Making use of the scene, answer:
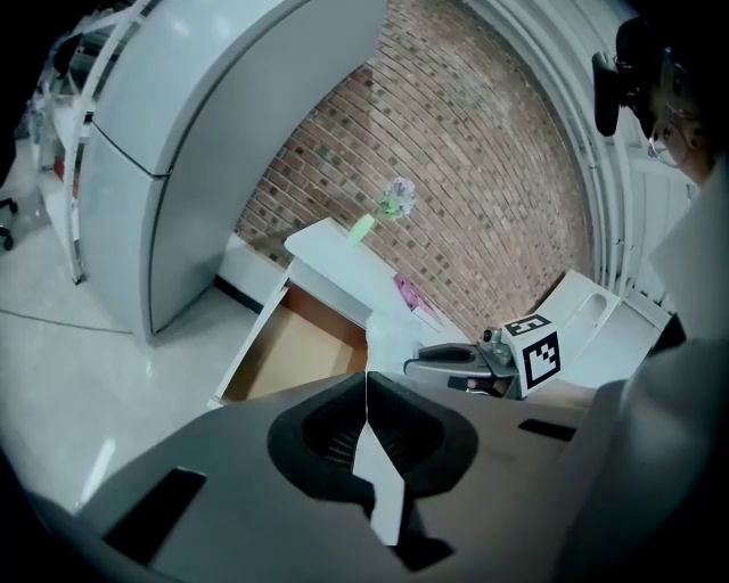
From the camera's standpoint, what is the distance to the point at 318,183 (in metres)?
0.776

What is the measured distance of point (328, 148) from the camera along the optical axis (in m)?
0.697

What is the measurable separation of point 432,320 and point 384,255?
1.770 feet

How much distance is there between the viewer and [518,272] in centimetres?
113.1

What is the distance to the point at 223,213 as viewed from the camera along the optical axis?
588 millimetres

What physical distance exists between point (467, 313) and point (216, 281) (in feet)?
6.036

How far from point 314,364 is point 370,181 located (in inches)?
33.89

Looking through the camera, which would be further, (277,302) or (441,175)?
(441,175)

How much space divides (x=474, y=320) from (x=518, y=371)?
1.390m

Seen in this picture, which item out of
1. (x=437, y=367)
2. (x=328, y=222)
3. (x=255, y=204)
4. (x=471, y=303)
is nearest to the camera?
(x=437, y=367)

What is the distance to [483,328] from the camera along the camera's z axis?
1.376 metres

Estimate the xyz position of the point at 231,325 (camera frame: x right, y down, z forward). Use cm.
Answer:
(-77.1, 20.0, 83.2)

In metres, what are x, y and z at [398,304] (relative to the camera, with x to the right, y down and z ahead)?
(0.097, 0.043, 0.513)

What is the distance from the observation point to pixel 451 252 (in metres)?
1.013

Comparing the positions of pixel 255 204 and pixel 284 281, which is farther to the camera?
pixel 255 204

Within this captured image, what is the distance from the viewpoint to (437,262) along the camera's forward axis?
3.409ft

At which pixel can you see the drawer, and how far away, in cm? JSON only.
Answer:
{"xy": [291, 347], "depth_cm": 45.2}

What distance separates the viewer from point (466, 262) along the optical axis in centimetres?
105.4
